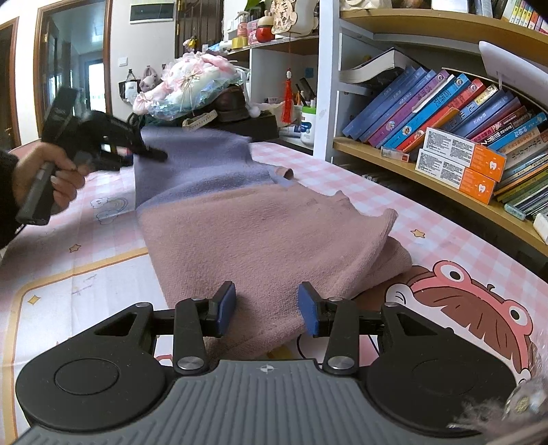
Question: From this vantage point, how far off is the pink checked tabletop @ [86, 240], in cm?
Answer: Roughly 24.1 centimetres

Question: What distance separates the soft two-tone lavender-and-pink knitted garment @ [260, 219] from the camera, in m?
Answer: Roughly 0.219 metres

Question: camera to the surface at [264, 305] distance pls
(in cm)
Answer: Roughly 14.4 centimetres

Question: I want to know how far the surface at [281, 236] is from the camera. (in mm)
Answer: Roughly 201 millimetres

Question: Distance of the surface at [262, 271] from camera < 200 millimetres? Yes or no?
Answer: Yes

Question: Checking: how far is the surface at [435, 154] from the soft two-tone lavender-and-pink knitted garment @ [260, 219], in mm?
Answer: Roughly 318 millimetres

